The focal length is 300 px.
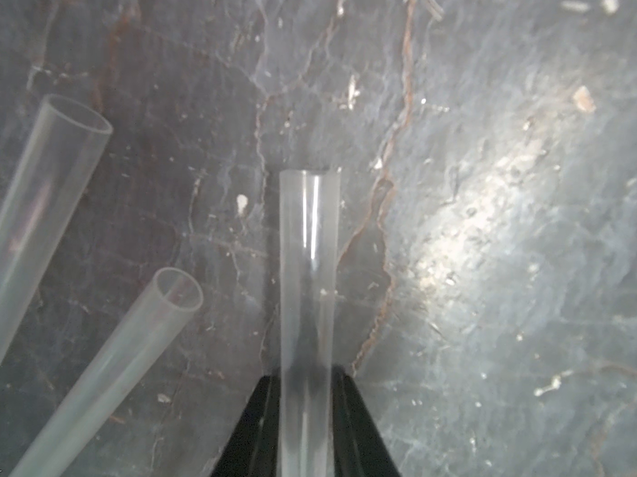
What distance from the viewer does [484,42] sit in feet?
0.233

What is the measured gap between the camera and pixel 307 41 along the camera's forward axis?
7.2 cm

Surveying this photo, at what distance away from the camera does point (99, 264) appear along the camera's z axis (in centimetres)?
9.0

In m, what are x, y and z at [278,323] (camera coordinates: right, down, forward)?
(-0.012, 0.024, 0.093)

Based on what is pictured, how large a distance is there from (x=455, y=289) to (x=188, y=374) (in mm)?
86

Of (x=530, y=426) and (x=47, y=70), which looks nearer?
(x=47, y=70)

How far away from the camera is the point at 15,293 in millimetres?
94

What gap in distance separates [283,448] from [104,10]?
0.425ft

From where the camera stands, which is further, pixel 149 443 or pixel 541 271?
pixel 149 443

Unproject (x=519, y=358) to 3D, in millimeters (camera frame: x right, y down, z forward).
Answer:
(58, 32, 92)

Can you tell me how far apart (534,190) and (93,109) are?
11.8cm

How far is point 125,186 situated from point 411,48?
0.273 ft

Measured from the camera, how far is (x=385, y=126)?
0.252 feet

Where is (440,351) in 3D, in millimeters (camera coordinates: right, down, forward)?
(36, 31, 93)

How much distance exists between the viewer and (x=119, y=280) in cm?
9.1

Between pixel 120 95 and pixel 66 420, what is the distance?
4.24 inches

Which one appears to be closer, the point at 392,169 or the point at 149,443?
the point at 392,169

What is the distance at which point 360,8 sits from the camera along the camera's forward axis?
7.0 centimetres

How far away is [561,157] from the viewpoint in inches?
3.04

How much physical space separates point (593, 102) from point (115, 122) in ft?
0.395

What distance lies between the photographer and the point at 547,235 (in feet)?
0.271
